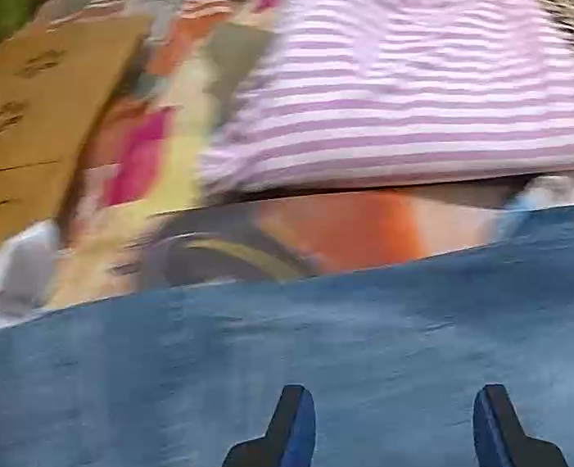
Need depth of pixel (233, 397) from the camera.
About 0.21 m.
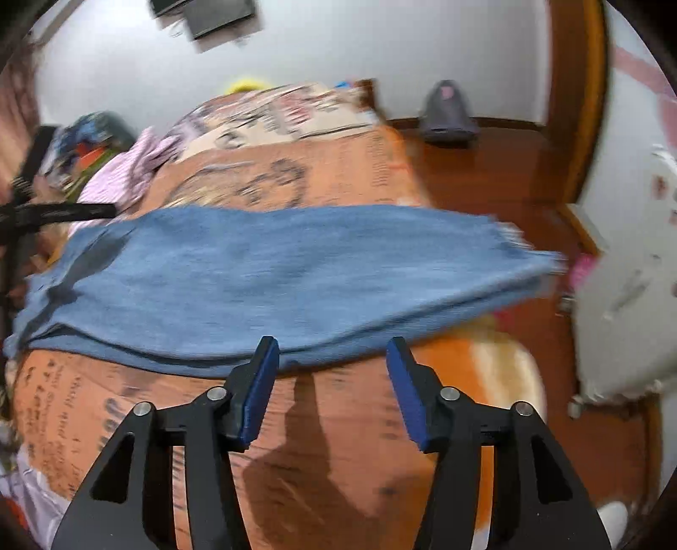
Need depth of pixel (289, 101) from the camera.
About 0.47 m.
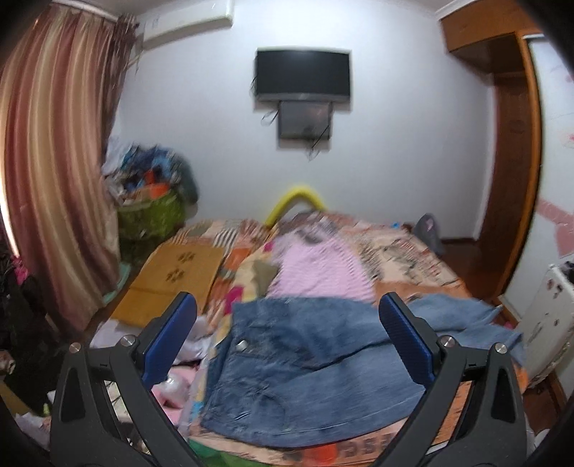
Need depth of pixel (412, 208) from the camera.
About 1.86 m.
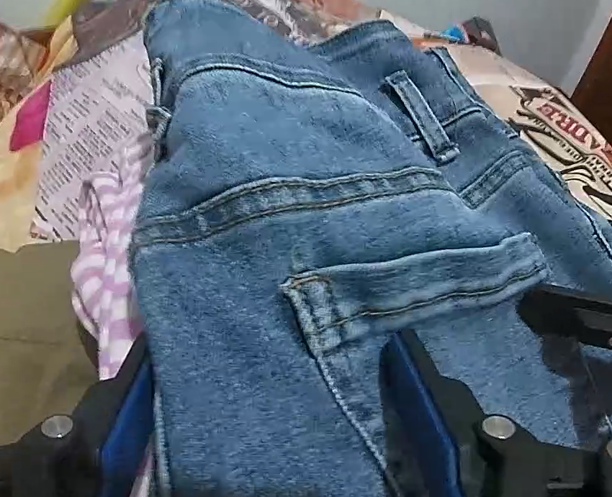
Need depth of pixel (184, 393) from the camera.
About 0.09 m.
